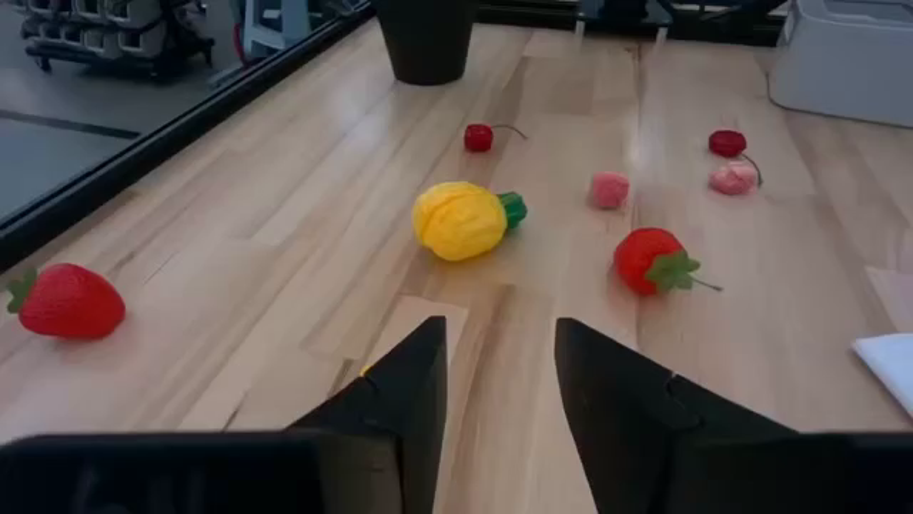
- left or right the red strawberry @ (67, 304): left
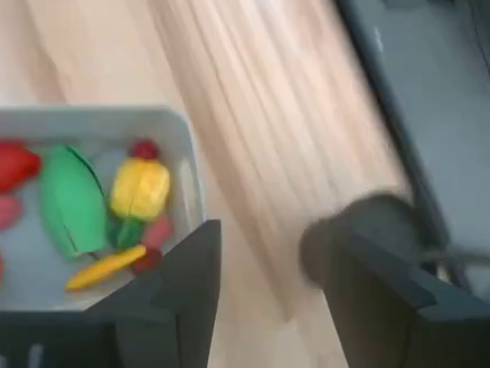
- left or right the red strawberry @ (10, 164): left
